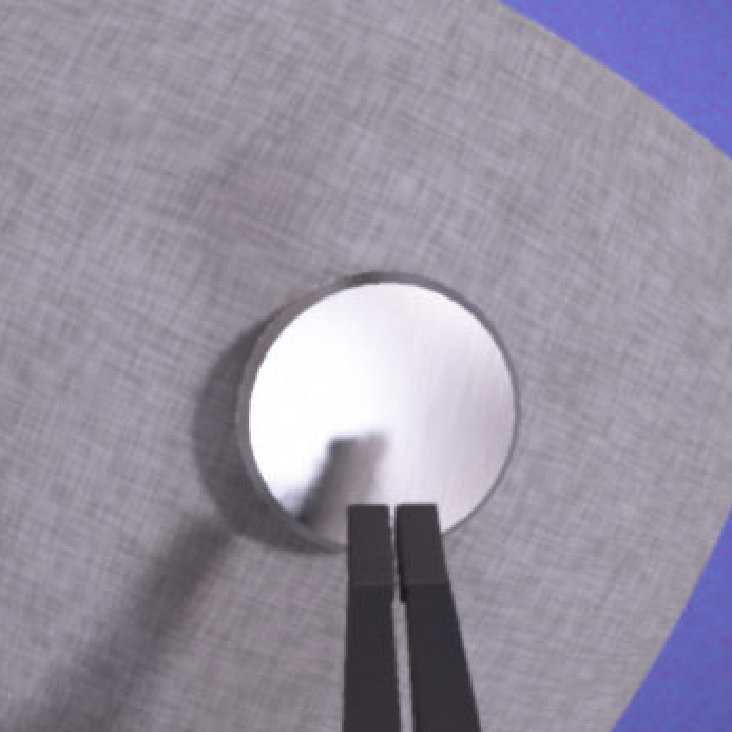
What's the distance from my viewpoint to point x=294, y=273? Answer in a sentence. Point x=294, y=273 appears at a camera distance of 19.0 centimeters.
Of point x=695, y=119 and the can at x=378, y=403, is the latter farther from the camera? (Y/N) N
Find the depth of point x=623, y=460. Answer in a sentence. Relative to the camera, point x=623, y=460 sits at a depth of 21.8 centimeters.
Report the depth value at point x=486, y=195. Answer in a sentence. The distance from the camera to point x=486, y=195 is 20.0 centimeters.
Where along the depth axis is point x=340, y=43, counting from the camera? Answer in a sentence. The depth of point x=340, y=43 is 18.7 centimeters.
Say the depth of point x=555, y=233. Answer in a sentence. In camera coordinates, point x=555, y=233 has a depth of 20.6 centimeters.
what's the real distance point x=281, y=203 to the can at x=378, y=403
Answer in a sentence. Taking depth into account, point x=281, y=203 and the can at x=378, y=403 are 7.6 centimeters apart.
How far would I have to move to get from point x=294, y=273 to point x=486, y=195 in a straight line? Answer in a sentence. The straight-line distance between point x=294, y=273 and point x=486, y=195 is 7.4 centimeters.
